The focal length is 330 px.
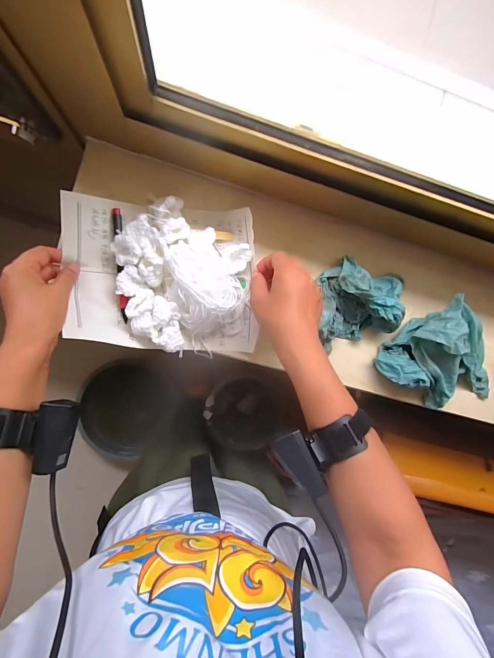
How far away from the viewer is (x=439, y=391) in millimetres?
462

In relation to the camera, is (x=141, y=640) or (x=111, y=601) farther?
(x=111, y=601)

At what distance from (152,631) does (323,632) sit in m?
0.12

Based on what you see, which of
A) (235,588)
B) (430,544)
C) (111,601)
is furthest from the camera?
(430,544)

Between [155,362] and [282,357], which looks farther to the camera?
[155,362]

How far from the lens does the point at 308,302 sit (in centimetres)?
36.6

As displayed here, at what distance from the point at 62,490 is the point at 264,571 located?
1310 mm

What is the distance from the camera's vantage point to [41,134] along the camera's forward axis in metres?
0.41

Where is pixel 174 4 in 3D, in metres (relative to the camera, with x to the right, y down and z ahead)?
(-0.098, -0.438, 0.457)

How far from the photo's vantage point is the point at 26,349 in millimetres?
316

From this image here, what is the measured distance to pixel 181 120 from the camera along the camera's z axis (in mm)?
348

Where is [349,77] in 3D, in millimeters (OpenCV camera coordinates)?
(152, -373, 504)

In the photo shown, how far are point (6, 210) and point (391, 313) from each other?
1594mm

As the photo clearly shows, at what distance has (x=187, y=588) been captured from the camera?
0.753ft

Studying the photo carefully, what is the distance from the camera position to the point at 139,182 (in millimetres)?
474

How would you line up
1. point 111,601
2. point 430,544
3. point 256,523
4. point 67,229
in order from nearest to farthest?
point 111,601
point 430,544
point 67,229
point 256,523

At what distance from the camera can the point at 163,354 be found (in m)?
1.24

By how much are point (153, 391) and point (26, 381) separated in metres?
0.96

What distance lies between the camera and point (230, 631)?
217mm

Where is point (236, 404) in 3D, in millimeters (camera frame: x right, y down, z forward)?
(-44, 321, 1364)

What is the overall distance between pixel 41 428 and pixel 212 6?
58.5 cm

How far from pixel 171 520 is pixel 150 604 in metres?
0.13

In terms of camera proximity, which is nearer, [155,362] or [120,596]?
[120,596]
